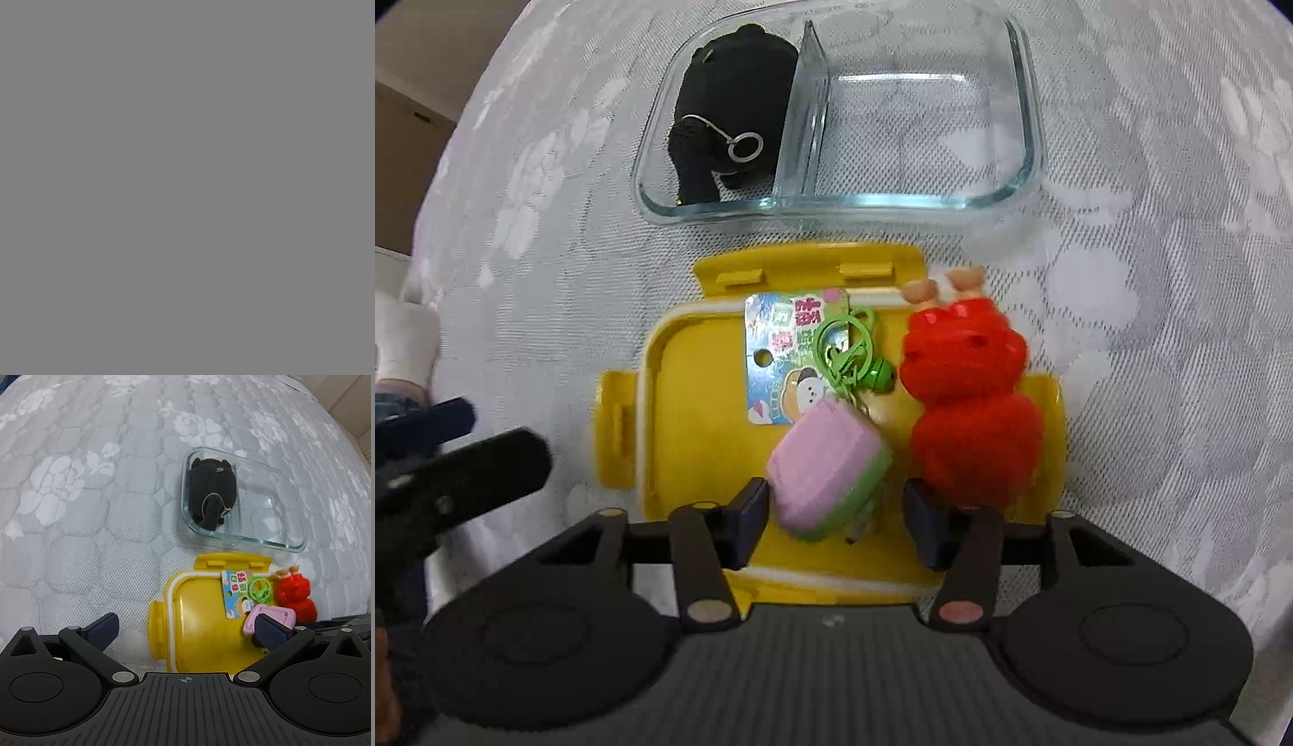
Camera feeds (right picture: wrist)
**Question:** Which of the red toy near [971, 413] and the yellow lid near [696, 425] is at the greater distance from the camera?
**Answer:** the yellow lid

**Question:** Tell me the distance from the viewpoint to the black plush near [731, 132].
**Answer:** 16.8 cm

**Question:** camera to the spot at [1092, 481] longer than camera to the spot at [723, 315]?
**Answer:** no

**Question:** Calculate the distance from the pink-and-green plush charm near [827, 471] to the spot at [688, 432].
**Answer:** 10.8 cm

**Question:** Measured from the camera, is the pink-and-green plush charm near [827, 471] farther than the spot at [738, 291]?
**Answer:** no

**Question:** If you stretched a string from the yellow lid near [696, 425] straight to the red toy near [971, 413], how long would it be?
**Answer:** 13.8 cm

